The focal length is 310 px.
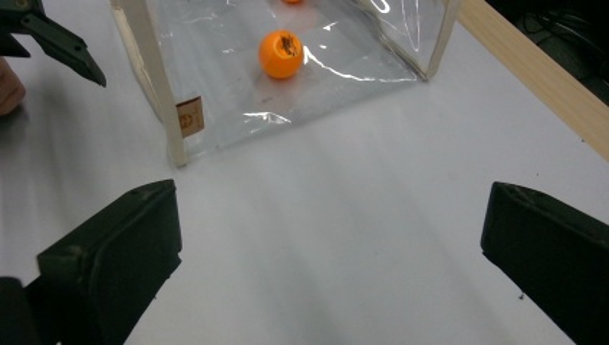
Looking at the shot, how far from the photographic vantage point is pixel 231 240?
0.712 feet

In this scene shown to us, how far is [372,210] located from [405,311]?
72mm

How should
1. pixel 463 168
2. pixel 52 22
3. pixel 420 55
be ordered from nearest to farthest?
pixel 52 22 → pixel 463 168 → pixel 420 55

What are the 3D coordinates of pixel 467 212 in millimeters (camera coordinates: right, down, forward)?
(128, 31, 244)

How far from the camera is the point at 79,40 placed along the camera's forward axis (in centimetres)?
16.1

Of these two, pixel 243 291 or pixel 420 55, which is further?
pixel 420 55

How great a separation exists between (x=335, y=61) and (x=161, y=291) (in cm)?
24.8

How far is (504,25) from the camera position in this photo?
398 mm

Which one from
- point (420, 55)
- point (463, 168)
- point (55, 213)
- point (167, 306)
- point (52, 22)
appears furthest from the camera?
point (420, 55)

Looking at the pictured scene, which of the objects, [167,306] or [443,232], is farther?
[443,232]

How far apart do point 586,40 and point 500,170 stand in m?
1.653

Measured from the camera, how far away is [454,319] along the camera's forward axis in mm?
205

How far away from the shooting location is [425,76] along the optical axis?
0.992ft

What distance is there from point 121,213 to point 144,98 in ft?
0.773

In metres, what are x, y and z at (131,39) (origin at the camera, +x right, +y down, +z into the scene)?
(-0.162, -0.125, 0.292)

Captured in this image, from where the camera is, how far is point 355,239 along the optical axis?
0.739 feet

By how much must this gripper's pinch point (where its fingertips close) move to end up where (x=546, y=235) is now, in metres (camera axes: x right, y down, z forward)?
(0.046, 0.008, -0.043)

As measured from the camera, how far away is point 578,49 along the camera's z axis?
136.2 centimetres

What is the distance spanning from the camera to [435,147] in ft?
0.886

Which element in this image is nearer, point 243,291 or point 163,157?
point 243,291

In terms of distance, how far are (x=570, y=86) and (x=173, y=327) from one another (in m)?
0.460

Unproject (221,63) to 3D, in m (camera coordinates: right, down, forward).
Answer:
(-0.077, -0.102, 0.294)

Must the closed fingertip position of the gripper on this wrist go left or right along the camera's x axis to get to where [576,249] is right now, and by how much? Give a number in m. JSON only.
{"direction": "right", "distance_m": 0.047}

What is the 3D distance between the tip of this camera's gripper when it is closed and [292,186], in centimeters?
13.0

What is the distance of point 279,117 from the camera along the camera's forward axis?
0.270 metres

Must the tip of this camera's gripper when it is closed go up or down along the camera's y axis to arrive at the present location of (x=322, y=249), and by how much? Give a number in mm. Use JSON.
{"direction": "down", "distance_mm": 48}

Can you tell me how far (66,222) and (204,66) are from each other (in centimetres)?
16.9
